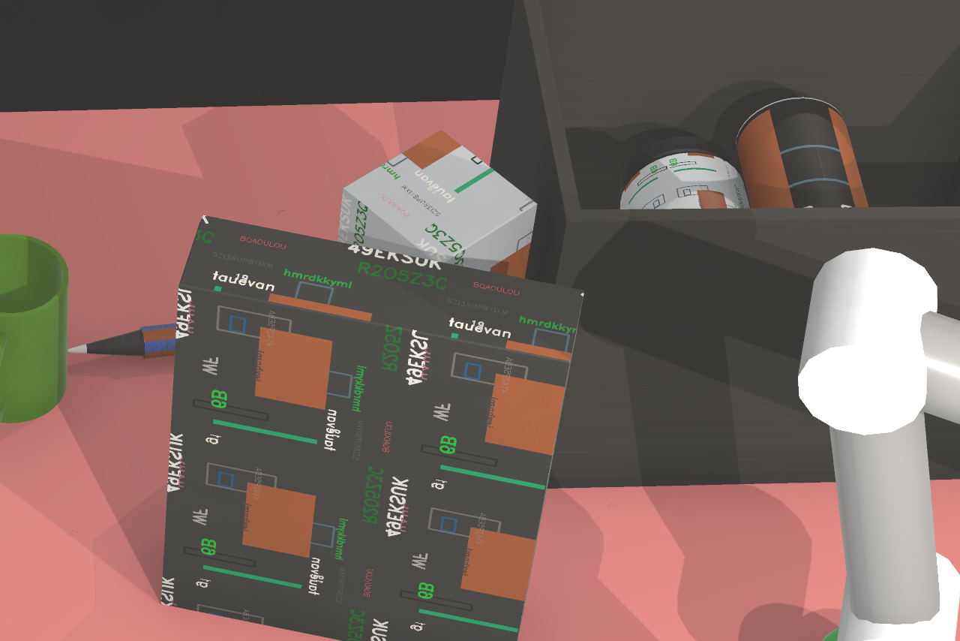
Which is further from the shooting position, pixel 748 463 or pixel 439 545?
pixel 748 463

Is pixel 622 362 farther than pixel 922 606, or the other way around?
pixel 622 362

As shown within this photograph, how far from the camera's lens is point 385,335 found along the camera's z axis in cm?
156.2

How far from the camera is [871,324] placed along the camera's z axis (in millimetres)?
1371

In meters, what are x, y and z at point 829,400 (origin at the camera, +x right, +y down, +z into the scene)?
(0.154, 0.035, 1.389)

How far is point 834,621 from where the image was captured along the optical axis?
178.9 centimetres

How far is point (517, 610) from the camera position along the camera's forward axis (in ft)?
5.567

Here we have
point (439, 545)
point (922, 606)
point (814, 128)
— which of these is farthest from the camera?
point (814, 128)

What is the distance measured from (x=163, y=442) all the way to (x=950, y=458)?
462 mm

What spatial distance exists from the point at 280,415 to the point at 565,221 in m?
0.189

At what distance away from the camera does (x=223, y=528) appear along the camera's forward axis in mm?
1689

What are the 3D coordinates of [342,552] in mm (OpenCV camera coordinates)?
(-74, 124, 1687)

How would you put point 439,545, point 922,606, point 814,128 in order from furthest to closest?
point 814,128 → point 439,545 → point 922,606

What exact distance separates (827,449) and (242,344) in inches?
16.34

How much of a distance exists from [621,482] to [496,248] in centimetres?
20.9

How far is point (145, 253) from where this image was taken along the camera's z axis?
193.0 centimetres

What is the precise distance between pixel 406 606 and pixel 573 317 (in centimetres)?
22.4

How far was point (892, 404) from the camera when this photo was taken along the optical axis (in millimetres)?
1384

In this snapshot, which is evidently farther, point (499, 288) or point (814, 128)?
point (814, 128)

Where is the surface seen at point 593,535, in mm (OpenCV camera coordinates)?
(65, 124, 1814)

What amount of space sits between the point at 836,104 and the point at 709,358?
0.221 meters

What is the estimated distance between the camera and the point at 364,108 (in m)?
2.040

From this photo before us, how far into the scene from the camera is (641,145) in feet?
6.260
